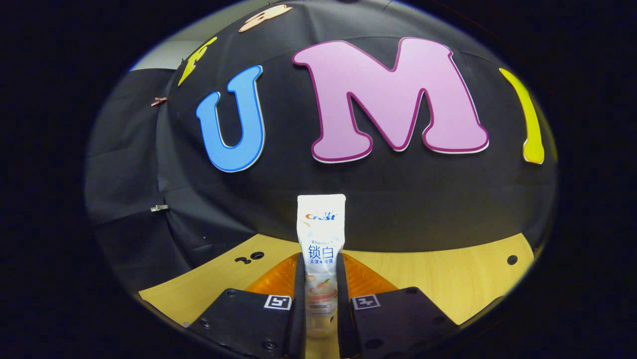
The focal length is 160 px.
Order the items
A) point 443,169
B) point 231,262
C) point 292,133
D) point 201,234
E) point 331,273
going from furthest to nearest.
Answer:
point 201,234, point 231,262, point 292,133, point 443,169, point 331,273

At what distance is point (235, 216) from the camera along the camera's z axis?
567 millimetres

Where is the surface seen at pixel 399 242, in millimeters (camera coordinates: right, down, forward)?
(223, 183, 378)

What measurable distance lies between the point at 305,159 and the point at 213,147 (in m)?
0.33

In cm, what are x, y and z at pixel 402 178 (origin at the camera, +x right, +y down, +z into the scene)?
(17.0, -1.3, 29.4)

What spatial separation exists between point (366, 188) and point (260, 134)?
0.29m

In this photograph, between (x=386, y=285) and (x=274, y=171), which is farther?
(x=274, y=171)

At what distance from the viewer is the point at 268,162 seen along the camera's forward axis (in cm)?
39.3

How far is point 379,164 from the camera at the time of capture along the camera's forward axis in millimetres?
298

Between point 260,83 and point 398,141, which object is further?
point 260,83

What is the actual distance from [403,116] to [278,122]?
0.856ft

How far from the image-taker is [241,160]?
16.34 inches

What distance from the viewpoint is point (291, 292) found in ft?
0.24

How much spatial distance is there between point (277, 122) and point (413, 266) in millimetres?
538

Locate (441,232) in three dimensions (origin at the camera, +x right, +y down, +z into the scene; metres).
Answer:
(0.318, 0.141, 0.310)

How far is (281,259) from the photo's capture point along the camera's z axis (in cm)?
47.2

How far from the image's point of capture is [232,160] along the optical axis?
0.43 m

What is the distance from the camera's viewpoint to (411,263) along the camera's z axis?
33.9cm

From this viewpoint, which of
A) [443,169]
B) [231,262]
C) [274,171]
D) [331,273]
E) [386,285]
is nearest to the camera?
[386,285]

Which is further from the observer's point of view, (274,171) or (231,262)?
(231,262)

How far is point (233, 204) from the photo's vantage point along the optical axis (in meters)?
0.53

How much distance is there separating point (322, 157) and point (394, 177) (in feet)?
0.51

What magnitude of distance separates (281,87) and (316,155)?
0.643 ft
